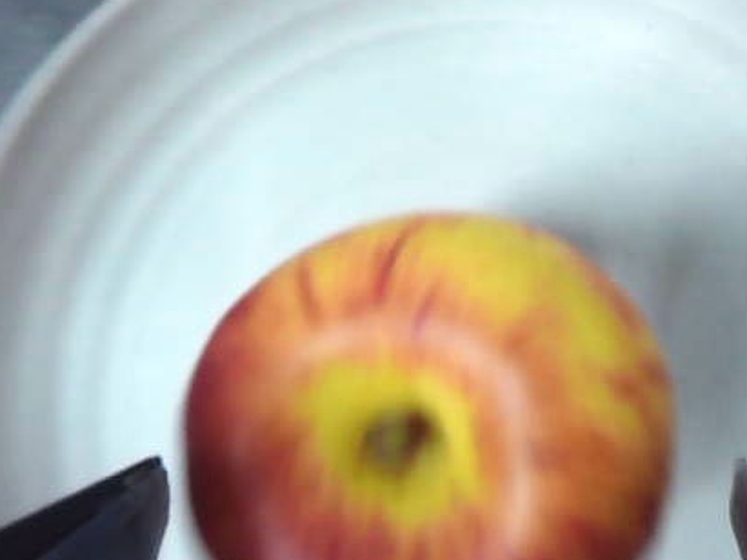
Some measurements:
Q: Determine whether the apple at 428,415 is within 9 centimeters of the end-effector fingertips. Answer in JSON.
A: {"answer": true}
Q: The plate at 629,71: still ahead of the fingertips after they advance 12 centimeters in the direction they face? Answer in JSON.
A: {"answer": false}
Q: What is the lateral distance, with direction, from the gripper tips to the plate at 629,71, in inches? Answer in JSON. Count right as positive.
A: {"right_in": 1.3}
